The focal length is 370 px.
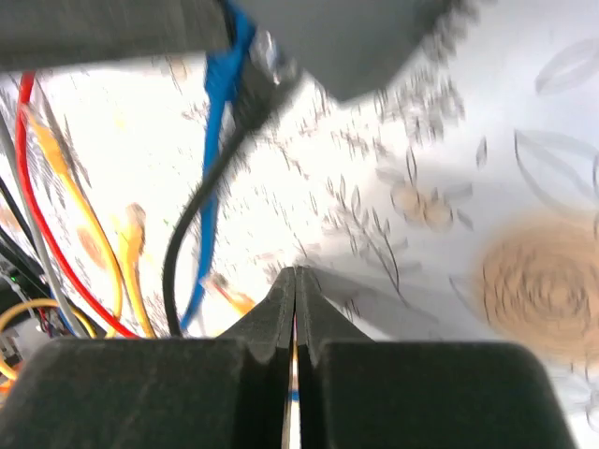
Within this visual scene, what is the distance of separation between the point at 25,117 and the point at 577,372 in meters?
0.322

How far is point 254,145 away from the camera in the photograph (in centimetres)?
13.7

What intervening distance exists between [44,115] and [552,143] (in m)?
0.270

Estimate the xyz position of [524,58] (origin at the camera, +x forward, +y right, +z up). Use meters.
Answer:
(0.080, 0.049, 0.037)

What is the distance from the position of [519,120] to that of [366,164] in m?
0.042

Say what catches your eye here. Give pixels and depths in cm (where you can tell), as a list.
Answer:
- switch (356,38): 7.4 cm
- blue cable (220,84)
- black cord (172,251)

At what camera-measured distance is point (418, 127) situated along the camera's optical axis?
0.326 ft

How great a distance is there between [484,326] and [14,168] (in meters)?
0.354

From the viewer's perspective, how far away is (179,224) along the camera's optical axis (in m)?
0.179

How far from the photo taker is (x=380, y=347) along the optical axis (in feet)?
0.111

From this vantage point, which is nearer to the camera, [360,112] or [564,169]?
[564,169]

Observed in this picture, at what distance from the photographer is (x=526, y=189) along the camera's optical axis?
0.297 ft

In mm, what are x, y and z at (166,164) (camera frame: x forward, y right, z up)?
(175, -64, 31)

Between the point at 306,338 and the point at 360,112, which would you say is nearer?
the point at 306,338

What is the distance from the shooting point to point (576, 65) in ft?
0.247

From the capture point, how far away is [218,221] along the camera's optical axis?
17.0 cm

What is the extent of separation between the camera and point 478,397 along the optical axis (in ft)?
0.101

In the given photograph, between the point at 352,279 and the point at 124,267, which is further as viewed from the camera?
the point at 124,267
